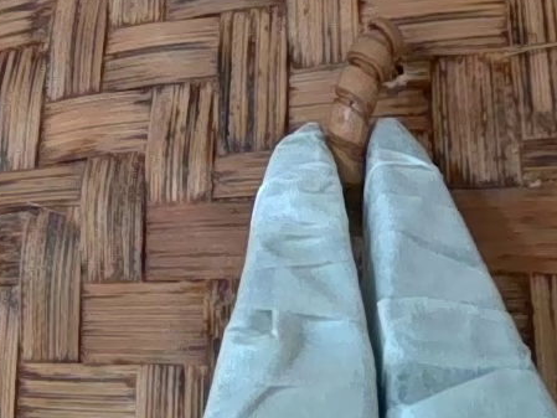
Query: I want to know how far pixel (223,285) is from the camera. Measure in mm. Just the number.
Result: 148
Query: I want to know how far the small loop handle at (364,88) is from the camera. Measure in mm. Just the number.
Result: 142
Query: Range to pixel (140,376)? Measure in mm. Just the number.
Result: 152
